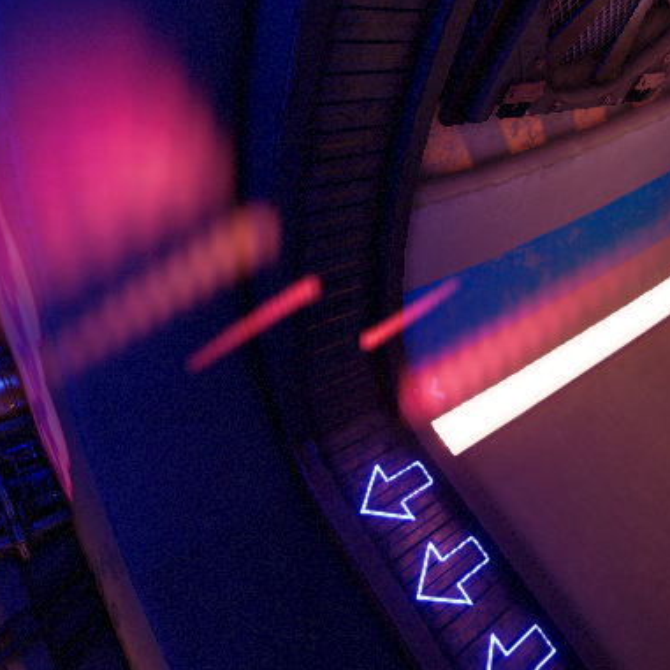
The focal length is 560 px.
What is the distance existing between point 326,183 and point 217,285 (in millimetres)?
2019

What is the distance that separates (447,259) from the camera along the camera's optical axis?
10.3m

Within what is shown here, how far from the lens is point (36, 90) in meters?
5.23

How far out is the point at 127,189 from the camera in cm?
635

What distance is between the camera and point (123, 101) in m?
5.78

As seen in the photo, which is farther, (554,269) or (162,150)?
(554,269)

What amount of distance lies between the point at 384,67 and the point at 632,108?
27.2ft

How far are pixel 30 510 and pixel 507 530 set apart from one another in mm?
8606

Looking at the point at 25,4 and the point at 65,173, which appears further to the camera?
the point at 65,173

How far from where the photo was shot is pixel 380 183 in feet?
26.7

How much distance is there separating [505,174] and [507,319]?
298 cm

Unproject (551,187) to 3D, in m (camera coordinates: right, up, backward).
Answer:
(4.36, 2.99, -11.19)

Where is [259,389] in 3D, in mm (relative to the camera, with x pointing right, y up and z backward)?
(-1122, -801, -8429)

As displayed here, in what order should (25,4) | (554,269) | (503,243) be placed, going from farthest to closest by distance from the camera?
1. (554,269)
2. (503,243)
3. (25,4)

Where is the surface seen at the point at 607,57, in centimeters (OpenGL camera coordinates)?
(448, 457, -903)

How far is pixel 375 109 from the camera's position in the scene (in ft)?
23.8

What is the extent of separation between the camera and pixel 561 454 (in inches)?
432

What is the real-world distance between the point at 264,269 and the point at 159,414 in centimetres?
239

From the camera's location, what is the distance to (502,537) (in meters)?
8.76

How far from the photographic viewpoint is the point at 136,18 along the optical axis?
5.30m

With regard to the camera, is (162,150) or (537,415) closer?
(162,150)

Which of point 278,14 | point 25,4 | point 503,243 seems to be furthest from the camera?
point 503,243

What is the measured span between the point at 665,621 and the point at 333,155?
932cm
